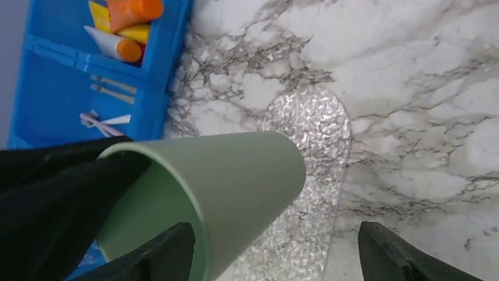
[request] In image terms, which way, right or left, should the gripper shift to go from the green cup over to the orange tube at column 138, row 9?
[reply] left
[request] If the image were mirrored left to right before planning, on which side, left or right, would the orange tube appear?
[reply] right
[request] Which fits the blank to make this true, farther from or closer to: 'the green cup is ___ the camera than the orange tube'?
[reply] closer to
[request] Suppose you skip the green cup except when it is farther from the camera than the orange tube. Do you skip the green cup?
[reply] yes
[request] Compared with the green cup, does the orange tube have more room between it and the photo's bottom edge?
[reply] yes
